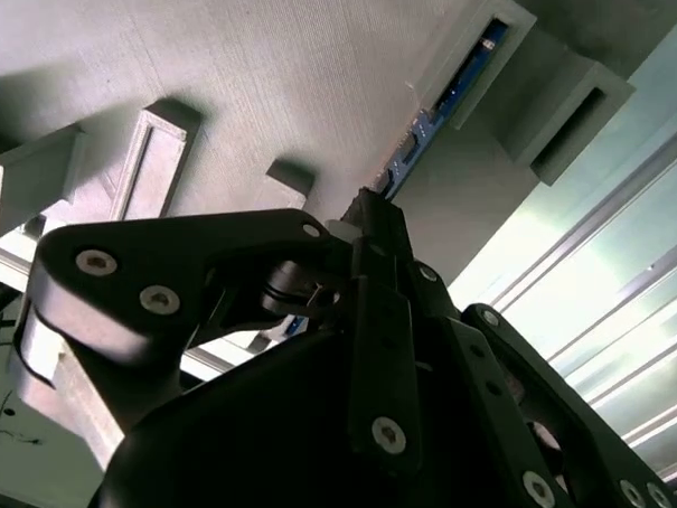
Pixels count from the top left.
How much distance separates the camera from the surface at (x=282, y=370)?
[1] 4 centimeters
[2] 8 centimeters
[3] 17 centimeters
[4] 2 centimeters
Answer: 2
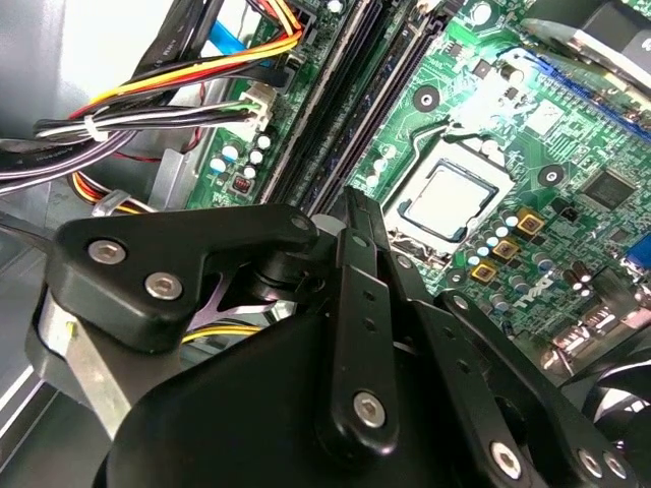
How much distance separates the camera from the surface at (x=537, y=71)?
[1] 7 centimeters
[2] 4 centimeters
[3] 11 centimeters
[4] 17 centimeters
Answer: 4
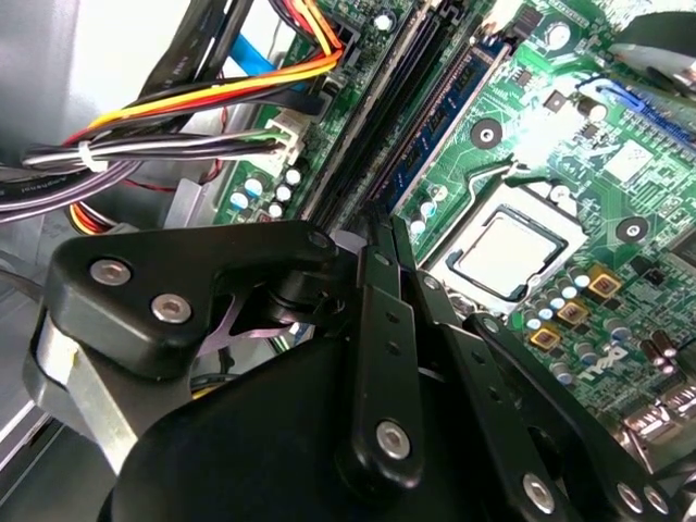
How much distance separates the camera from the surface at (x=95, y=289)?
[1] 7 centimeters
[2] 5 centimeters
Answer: 1
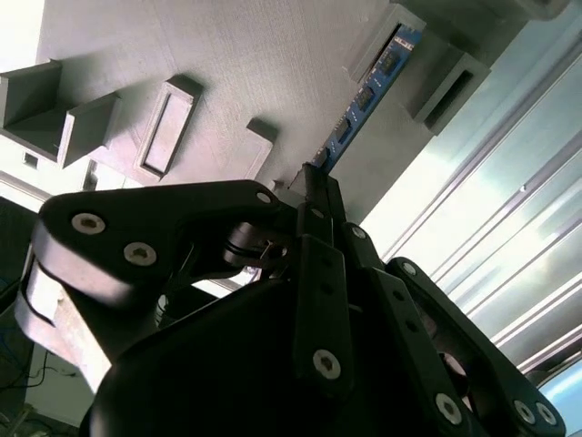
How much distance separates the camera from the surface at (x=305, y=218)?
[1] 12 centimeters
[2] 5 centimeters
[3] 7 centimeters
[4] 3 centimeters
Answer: 1
